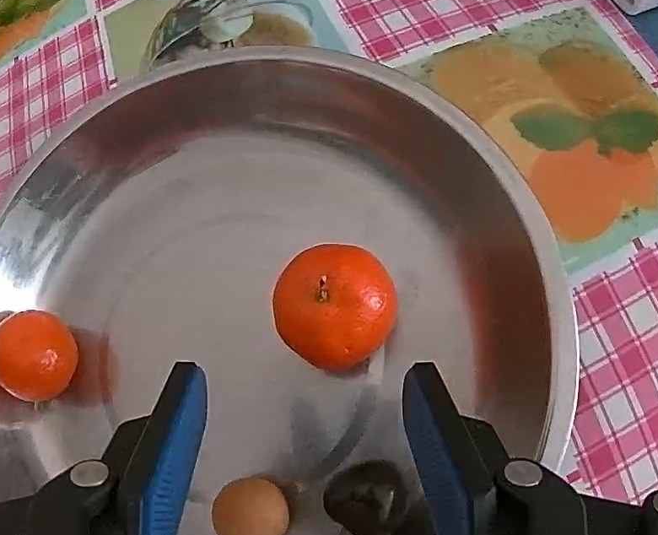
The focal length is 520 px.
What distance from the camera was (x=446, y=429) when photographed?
0.296 ft

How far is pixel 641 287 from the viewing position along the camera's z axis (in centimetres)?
17.4

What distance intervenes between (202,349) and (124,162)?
91 millimetres

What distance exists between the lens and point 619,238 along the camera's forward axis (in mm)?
181

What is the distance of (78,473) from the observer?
0.073 meters

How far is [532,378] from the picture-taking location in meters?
0.150

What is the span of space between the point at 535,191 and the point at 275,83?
11.3 centimetres

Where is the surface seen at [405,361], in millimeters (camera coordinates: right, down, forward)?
(27, 34, 181)

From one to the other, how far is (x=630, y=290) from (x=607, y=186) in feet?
0.145

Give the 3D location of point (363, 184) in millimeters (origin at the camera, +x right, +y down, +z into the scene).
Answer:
(14, -33, 202)

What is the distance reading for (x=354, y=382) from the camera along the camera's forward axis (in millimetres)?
182

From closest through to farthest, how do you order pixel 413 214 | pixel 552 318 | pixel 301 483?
pixel 552 318
pixel 301 483
pixel 413 214

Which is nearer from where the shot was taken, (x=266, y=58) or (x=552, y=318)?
(x=552, y=318)

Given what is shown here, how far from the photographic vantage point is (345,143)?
0.669ft

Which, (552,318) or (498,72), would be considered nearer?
(552,318)

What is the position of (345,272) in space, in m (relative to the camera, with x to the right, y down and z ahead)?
(0.005, 0.001, 0.159)

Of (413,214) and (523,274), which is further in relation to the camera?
(413,214)

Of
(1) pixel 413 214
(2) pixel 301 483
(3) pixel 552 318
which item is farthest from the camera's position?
(1) pixel 413 214

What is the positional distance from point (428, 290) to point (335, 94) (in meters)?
0.083

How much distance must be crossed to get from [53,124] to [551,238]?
24.8cm

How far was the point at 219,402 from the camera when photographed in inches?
7.38

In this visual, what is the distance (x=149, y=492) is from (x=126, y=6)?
0.930 ft

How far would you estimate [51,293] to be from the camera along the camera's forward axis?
0.208 meters
